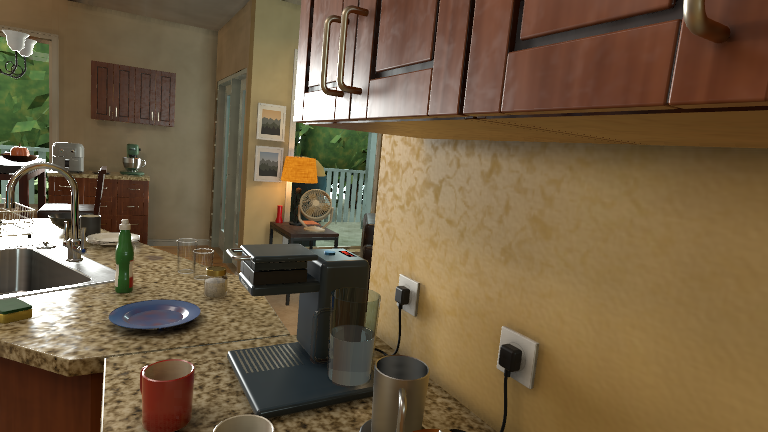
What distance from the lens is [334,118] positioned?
0.755 metres

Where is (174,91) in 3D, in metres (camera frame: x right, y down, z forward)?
(-2.454, -1.458, 5.388)

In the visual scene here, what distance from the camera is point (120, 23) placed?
5.255 m

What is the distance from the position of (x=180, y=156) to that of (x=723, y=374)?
6.092 meters

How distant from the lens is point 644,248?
2.072 feet

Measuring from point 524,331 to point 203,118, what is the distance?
5823 millimetres

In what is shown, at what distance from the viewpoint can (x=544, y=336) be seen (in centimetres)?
77.6

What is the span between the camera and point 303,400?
0.869 meters

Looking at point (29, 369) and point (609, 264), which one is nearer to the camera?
point (609, 264)

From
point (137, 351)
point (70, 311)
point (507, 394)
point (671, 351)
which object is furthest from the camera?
point (70, 311)

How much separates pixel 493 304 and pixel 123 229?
1.134 m

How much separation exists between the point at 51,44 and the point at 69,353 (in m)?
5.478

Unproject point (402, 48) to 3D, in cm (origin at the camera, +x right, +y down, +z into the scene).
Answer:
(2.3, -21.2, 58.2)

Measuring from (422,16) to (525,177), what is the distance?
38.0 centimetres

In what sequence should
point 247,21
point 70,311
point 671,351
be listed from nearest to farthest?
point 671,351, point 70,311, point 247,21

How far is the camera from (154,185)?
5.694 m

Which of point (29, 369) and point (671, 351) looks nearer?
point (671, 351)

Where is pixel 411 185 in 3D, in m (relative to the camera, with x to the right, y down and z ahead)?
(0.068, -0.075, 1.132)

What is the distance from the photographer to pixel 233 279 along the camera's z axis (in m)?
1.658

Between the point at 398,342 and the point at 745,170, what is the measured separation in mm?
789

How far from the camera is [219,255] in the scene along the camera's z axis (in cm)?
563.8

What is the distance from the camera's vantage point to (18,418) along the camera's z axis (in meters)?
1.097

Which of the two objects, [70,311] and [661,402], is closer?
[661,402]
